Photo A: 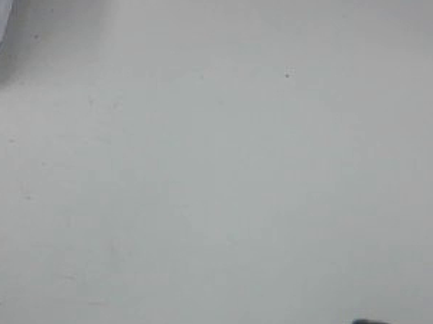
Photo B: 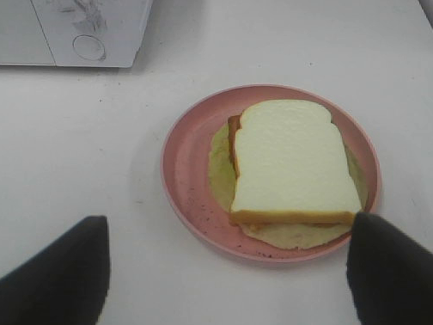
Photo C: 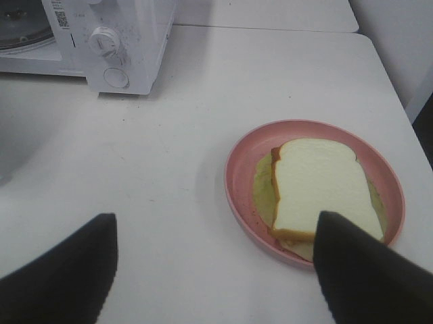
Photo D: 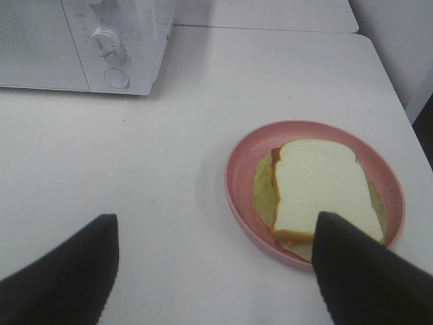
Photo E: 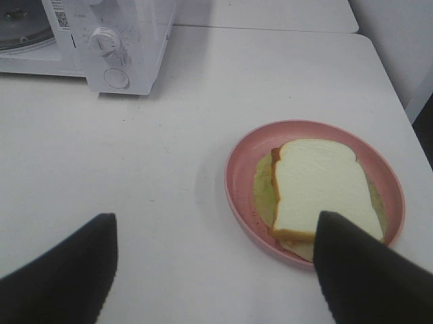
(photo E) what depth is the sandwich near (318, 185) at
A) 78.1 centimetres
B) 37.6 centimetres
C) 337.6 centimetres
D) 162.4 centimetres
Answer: B
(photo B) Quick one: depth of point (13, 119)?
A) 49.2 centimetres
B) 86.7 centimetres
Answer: A
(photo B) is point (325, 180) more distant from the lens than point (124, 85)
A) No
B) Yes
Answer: A
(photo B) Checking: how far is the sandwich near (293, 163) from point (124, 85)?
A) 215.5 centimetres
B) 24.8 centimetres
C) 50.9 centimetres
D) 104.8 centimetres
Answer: B
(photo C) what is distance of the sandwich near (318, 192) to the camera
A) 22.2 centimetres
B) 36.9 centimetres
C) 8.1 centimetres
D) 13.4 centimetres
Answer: B
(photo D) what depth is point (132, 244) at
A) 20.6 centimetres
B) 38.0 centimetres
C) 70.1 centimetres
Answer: B
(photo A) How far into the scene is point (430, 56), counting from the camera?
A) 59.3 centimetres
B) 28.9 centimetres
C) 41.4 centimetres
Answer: A
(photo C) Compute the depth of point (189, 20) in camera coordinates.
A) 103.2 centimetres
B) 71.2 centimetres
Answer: B
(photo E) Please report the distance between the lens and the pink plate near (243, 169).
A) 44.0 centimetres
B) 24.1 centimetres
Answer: A
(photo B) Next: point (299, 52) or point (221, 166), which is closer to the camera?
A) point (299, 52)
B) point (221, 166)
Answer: B
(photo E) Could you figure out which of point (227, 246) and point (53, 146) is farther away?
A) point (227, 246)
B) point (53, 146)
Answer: B
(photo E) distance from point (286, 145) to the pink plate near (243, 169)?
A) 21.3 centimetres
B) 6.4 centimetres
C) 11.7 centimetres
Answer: B
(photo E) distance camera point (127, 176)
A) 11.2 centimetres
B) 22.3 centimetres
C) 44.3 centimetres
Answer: C
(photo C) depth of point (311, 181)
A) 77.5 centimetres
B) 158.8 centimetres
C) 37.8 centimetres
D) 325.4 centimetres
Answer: C
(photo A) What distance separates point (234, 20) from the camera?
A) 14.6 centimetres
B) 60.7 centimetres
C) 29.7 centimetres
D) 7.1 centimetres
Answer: B
